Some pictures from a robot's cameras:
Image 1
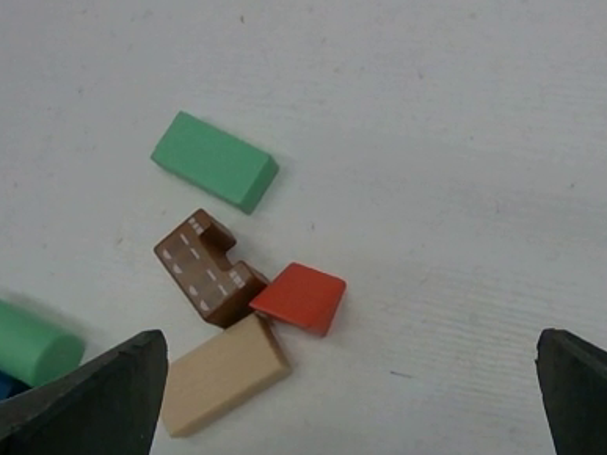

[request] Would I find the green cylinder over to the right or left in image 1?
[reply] left
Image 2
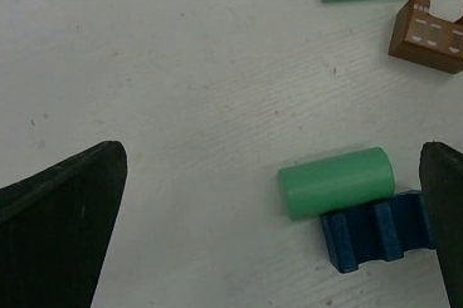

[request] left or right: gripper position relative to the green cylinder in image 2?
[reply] left
